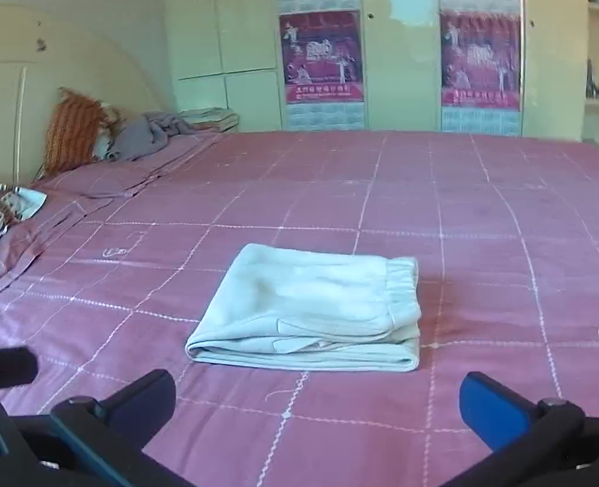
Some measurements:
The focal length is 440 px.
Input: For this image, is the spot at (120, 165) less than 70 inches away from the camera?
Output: Yep.
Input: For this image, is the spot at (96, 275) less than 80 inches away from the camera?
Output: Yep.
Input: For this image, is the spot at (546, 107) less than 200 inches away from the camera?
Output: Yep.
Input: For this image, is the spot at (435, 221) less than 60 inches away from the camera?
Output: Yep.
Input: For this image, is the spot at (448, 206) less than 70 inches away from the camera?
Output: Yep.
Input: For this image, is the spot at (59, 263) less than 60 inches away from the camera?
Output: Yep.
